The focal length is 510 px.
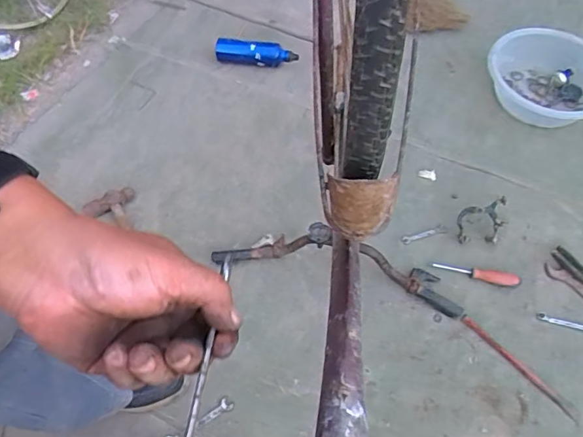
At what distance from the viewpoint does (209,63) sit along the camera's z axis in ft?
5.025

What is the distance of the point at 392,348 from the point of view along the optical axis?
1.048 metres

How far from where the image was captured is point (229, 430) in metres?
0.983

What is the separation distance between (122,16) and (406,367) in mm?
1409

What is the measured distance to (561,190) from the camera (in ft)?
3.971

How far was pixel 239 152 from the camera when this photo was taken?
131.0 cm

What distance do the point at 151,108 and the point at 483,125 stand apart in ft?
2.984

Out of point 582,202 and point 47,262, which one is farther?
point 582,202

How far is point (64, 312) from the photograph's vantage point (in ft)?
0.915

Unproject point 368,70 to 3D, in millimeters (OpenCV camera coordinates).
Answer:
(47, -92, 314)

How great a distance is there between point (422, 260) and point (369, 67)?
2.880ft

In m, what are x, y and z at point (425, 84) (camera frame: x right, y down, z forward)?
(0.366, -0.367, 1.386)

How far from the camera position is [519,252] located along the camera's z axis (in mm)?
1123

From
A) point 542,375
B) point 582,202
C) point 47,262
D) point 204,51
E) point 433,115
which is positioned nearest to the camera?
point 47,262

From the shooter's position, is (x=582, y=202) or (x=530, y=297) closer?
(x=530, y=297)

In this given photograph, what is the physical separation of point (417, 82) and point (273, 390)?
88.2 cm

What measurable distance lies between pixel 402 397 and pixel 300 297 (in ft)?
0.970

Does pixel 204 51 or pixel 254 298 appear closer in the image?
pixel 254 298

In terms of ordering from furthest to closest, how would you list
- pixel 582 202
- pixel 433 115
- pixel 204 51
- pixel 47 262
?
pixel 204 51 > pixel 433 115 > pixel 582 202 > pixel 47 262

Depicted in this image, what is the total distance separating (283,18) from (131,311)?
1512mm

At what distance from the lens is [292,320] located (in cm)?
110.1

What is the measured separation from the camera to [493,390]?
980 mm

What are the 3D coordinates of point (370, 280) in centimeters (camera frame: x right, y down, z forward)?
(17.1, 13.5, 110.6)
